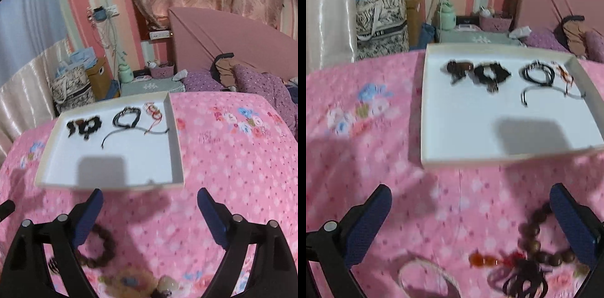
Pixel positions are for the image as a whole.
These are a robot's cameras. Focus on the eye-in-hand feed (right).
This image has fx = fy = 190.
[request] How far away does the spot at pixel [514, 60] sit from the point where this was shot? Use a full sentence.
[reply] The camera sees the spot at pixel [514, 60] at a depth of 14.2 inches.
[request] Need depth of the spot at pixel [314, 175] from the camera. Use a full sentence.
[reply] The camera sees the spot at pixel [314, 175] at a depth of 8.9 inches.
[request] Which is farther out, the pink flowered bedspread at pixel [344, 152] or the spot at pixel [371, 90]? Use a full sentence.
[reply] Between the pink flowered bedspread at pixel [344, 152] and the spot at pixel [371, 90], the greater distance from the camera belongs to the spot at pixel [371, 90].
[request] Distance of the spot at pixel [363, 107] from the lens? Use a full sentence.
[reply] The camera sees the spot at pixel [363, 107] at a depth of 11.0 inches.
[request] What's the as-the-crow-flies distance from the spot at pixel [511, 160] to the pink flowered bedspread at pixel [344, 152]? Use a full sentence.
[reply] distance from the spot at pixel [511, 160] to the pink flowered bedspread at pixel [344, 152] is roughly 9.1 inches
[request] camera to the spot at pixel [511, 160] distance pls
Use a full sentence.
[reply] The spot at pixel [511, 160] is at a depth of 9.2 inches.
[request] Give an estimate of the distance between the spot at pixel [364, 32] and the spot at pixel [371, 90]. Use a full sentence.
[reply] The spot at pixel [364, 32] and the spot at pixel [371, 90] sit about 19.6 inches from each other.
